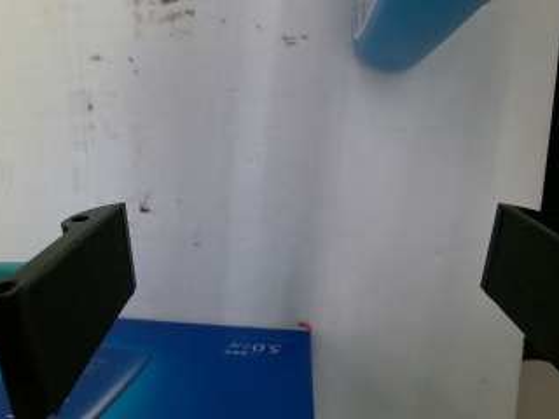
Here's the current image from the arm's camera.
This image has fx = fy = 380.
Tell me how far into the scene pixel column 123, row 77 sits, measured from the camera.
~24 centimeters
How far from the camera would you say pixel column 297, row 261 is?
~25 centimeters
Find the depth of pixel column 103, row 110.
~25 centimeters
